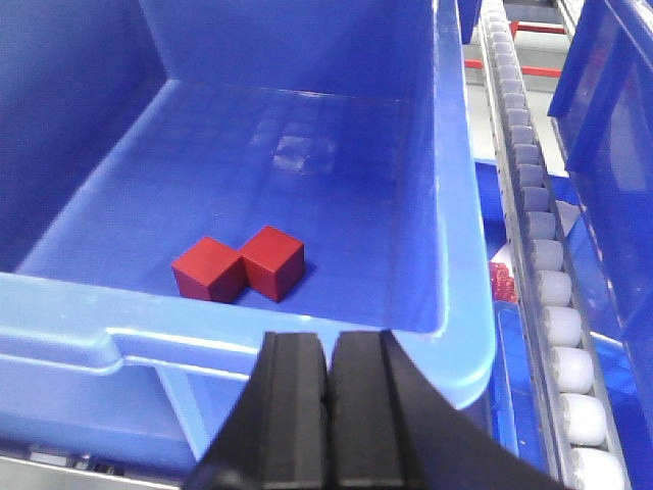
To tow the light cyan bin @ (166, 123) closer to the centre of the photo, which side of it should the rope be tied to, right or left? right
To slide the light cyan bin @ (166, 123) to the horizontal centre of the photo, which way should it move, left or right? right
